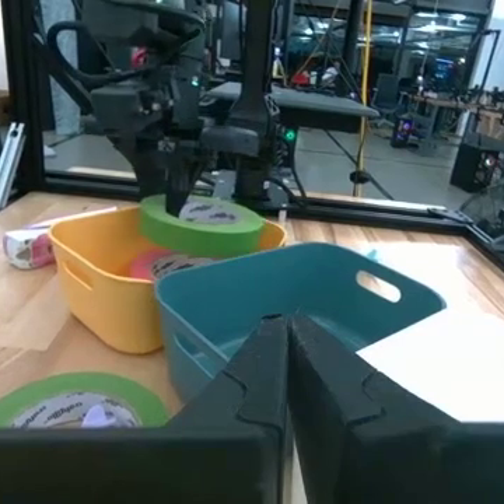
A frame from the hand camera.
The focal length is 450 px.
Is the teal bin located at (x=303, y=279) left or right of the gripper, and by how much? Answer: right by 4.5 cm
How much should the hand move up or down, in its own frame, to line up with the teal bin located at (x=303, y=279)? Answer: down by 12.1 cm
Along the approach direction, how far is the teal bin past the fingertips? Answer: roughly 30.7 cm
